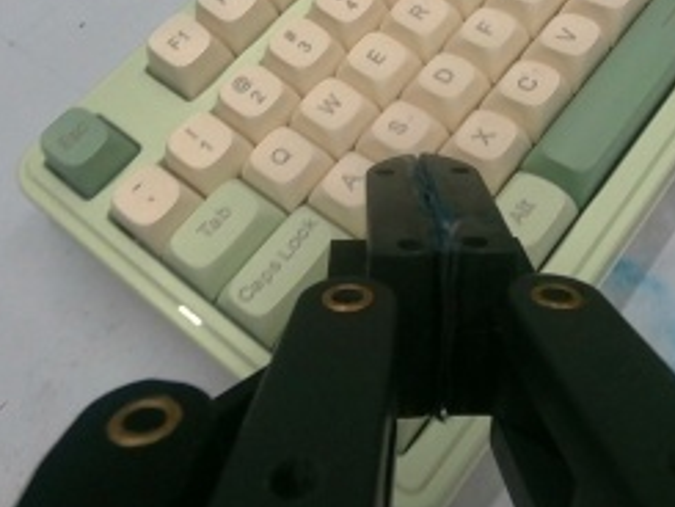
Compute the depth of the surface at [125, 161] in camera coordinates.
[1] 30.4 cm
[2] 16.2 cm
[2]
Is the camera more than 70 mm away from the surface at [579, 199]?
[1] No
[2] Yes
[2]
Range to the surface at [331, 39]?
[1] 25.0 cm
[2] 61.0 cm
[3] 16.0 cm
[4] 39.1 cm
[3]
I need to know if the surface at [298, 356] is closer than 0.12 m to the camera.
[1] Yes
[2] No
[1]
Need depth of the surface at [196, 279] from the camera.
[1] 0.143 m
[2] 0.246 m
[1]
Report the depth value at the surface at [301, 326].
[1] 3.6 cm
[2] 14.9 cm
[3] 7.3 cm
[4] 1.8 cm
[3]
